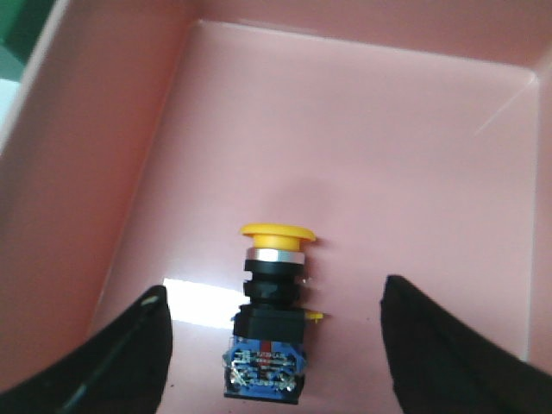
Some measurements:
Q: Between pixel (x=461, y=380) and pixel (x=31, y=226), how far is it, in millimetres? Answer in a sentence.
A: Measured in 3D, the distance from pixel (x=31, y=226) to pixel (x=461, y=380) is 156 millimetres.
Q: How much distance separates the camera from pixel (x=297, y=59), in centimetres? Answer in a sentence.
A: From the viewpoint of this photo, pixel (x=297, y=59) is 26.5 centimetres away.
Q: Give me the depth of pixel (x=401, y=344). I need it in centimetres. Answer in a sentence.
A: The distance between the lens and pixel (x=401, y=344) is 10.1 centimetres.
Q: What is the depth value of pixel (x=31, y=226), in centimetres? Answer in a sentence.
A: Pixel (x=31, y=226) lies at roughly 16.5 centimetres from the camera.
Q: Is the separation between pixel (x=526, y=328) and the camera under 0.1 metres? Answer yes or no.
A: No.
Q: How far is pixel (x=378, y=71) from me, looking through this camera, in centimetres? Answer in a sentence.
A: Measured from the camera, pixel (x=378, y=71) is 26.1 centimetres away.
